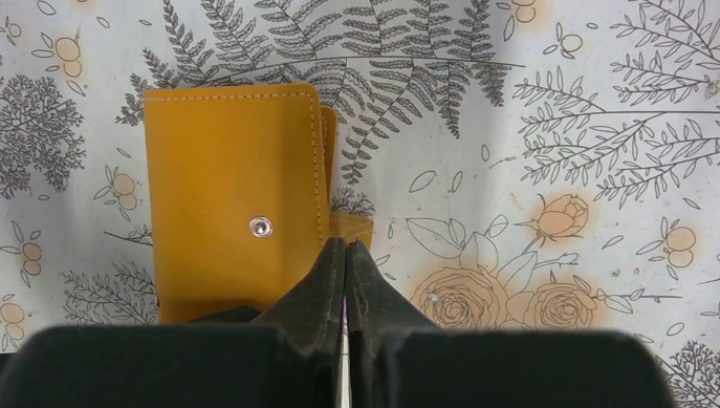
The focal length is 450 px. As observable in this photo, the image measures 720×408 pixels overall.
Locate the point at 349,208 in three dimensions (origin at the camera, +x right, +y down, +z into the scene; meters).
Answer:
(-0.004, 0.002, 0.186)

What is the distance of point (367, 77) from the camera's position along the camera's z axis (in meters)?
0.17

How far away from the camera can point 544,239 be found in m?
0.18

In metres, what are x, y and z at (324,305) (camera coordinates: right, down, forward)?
(-0.007, 0.020, 0.090)

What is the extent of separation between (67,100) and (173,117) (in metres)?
0.07

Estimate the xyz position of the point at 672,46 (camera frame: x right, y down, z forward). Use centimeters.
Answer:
(10.9, -5.5, 15.9)

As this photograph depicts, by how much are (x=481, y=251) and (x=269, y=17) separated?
0.12 m

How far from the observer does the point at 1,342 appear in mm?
222

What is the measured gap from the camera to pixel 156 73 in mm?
181

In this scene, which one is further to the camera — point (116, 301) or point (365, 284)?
point (116, 301)

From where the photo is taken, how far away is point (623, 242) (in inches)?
6.96

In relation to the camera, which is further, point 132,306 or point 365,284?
point 132,306

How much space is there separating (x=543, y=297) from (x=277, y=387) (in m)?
0.17

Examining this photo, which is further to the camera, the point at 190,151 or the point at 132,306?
the point at 132,306

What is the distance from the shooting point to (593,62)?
0.533ft

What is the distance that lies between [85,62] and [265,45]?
0.08 metres

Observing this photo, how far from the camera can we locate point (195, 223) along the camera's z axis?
0.17 meters

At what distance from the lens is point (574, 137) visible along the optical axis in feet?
0.56

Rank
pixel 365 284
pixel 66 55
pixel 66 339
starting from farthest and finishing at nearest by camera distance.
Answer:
pixel 66 55 → pixel 365 284 → pixel 66 339

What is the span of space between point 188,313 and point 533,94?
158 millimetres

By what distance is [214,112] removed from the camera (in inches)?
6.06

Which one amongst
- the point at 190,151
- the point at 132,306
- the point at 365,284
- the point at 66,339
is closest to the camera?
the point at 66,339

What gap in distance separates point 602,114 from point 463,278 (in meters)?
0.08
